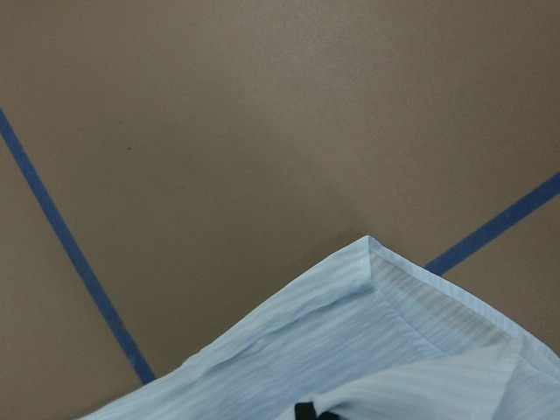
Question: Taking depth into account, what's the distance between the spot at pixel (77, 101) and the spot at pixel (156, 273)?
a) 3.0 cm
b) 6.5 cm
c) 14.3 cm
d) 31.3 cm
Answer: c) 14.3 cm

Question: How far back from the lens is the spot at pixel (305, 75)?
a) 44.5 cm
b) 27.1 cm
Answer: b) 27.1 cm

Question: Pick the farther one: the spot at pixel (109, 61) or the spot at pixel (384, 302).
a) the spot at pixel (384, 302)
b) the spot at pixel (109, 61)
Answer: b) the spot at pixel (109, 61)

Question: Depth of the spot at pixel (384, 220) from the viewer?
a) 25.0 cm
b) 15.3 cm
c) 40.8 cm
Answer: a) 25.0 cm

Question: Give the depth of the spot at pixel (77, 101) relative to the camera.
a) 9.3 cm
b) 30.0 cm
c) 16.7 cm
Answer: b) 30.0 cm

